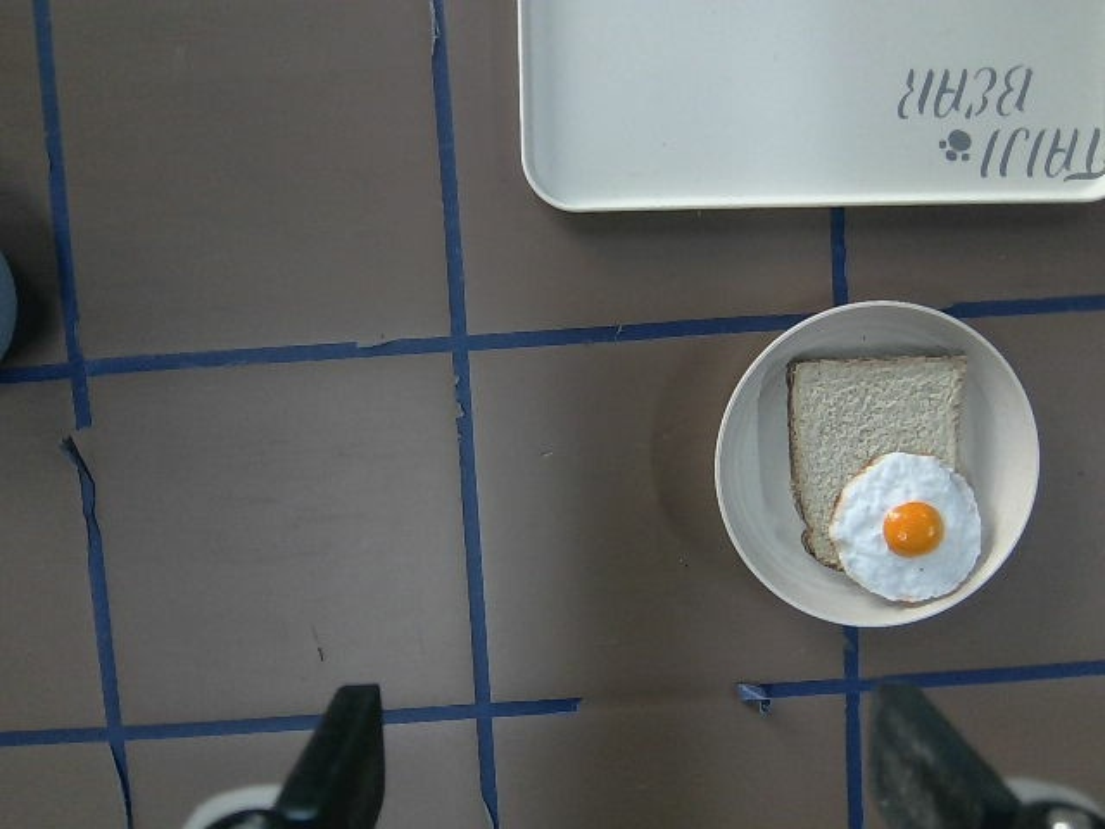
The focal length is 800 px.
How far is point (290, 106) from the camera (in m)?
0.494
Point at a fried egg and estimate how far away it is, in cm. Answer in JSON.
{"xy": [907, 525], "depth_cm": 48.2}
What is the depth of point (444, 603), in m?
0.518
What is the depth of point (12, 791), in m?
0.525
